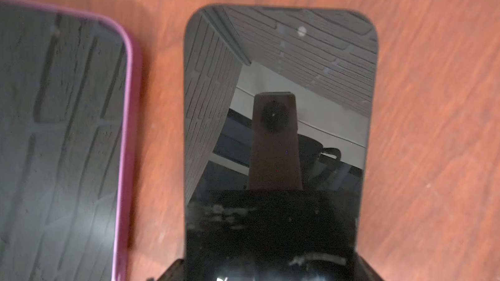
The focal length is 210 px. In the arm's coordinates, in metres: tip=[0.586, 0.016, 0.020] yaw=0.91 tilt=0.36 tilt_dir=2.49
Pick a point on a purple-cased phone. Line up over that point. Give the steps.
Purple-cased phone: at (49, 146)
Going straight down, the gripper lands at: (270, 263)
Error right in the image ≈ -0.096 m
Error up in the image ≈ 0.051 m
Image right, in the arm's axes = (cos(yaw), sin(yaw)) = (cos(0.91), sin(0.91)) = (0.614, 0.790)
Image up, in the arm's axes = (-sin(yaw), cos(yaw)) = (-0.790, 0.614)
Move = error right · image right + error up · image up = -0.096 · (0.614, 0.790) + 0.051 · (-0.790, 0.614) = (-0.099, -0.045) m
New position = tip + move = (0.586, 0.016) + (-0.099, -0.045) = (0.487, -0.029) m
Length of the move = √((-0.099)² + (-0.045)²) = 0.109 m
Lined up to begin with (within 0.02 m)? 0.109 ≥ 0.02, so no
